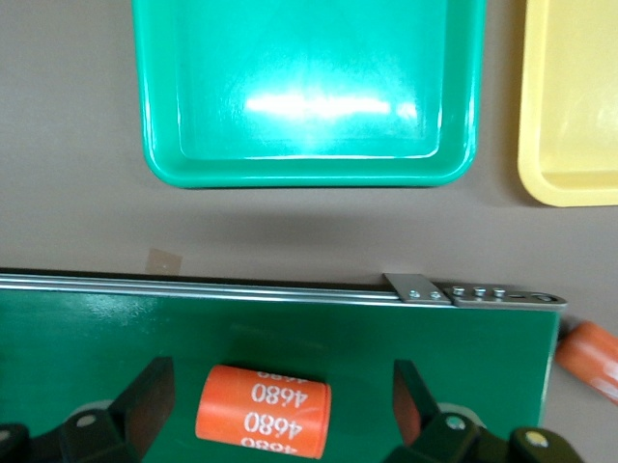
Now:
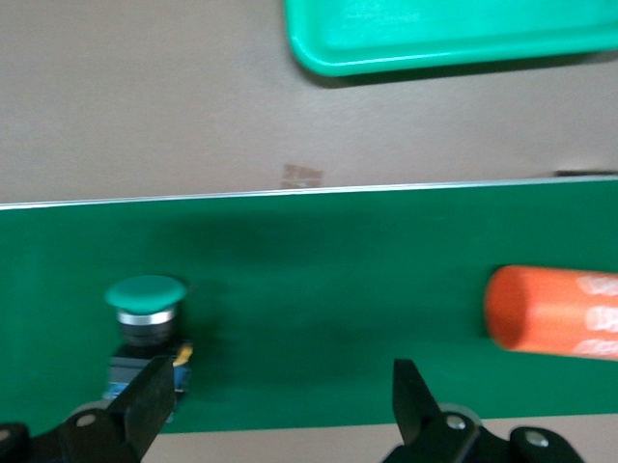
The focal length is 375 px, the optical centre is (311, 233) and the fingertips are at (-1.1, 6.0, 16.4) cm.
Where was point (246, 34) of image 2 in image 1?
[118, 138]
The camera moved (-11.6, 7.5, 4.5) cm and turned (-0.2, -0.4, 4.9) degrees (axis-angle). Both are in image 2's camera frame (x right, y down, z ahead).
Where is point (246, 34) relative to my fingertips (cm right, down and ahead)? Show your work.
In image 1: (118, 138)
Lens distortion: small
Without the rotation = (118, 138) rotated by (0.2, 0.4, -4.9) degrees = (114, 154)
Disparity in x = 114 − 246 = -132 px
Pixels from centre = 114 − 311 = -197 px
Depth = (focal length × move right − pixels from centre × move ahead) ÷ disparity = (375 × (-11.6) − (-197) × 4.5) ÷ (-132) = (-4350 − (-886.5)) ÷ (-132) = -3463.5 ÷ (-132) = 26.2 cm
Right of the camera ≈ -4.6 cm
Down from the camera ≈ -14.1 cm
Offset = (right, down, depth) − fingertips = (-4.6, -14.1, 26.2) − (-1.1, 6.0, 16.4) = (-3.5, -20.1, 9.8) cm
Is that point where the fingertips would close? no
